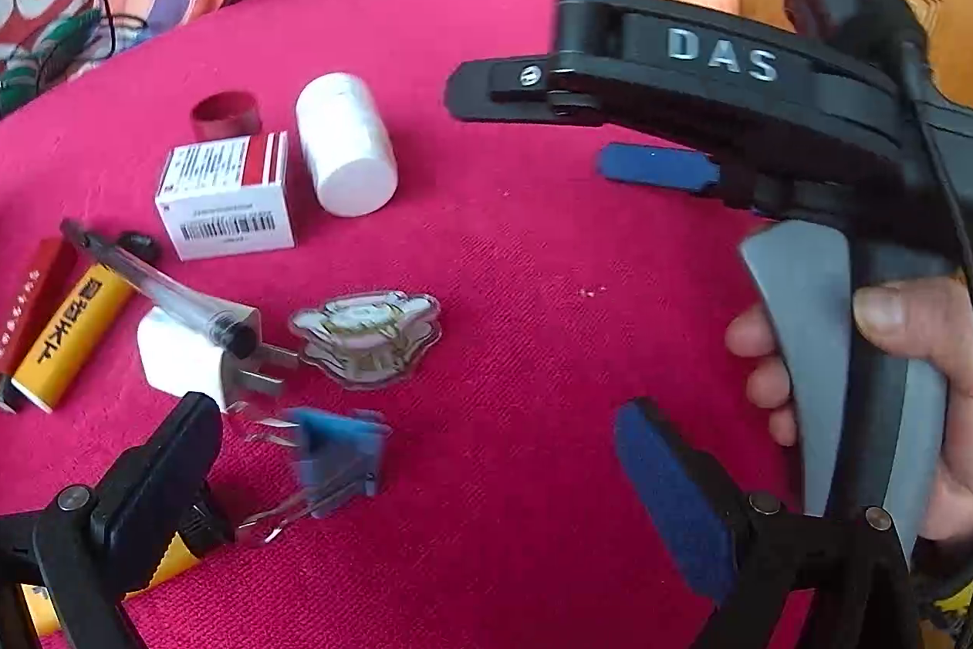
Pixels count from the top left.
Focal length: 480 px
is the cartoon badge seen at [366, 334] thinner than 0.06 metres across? Yep.
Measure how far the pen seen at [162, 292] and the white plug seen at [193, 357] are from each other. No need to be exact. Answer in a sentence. The distance separating the pen seen at [162, 292] and the white plug seen at [193, 357] is roughly 0.02 metres.
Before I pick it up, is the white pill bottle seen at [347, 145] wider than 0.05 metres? Nope.
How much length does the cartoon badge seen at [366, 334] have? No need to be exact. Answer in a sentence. The estimate for the length of the cartoon badge seen at [366, 334] is 0.04 metres.
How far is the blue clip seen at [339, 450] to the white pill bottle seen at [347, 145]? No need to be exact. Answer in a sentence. The distance of the blue clip seen at [339, 450] from the white pill bottle seen at [347, 145] is about 0.11 metres.
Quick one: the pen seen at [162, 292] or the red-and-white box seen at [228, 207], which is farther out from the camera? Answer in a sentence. Checking the red-and-white box seen at [228, 207] against the pen seen at [162, 292], the farther from the camera turns out to be the red-and-white box.
